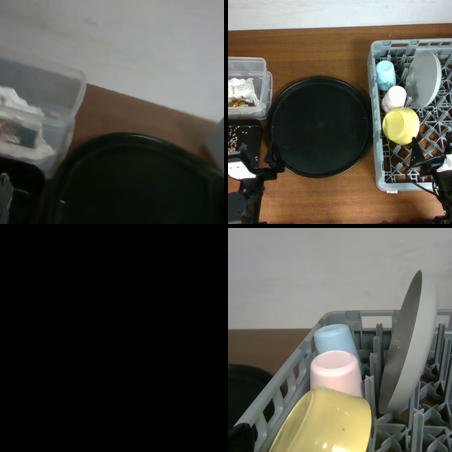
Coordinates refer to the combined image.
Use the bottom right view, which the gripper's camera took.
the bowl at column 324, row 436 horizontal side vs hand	Left
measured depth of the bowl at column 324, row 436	6.4 inches
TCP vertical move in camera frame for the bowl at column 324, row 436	Down
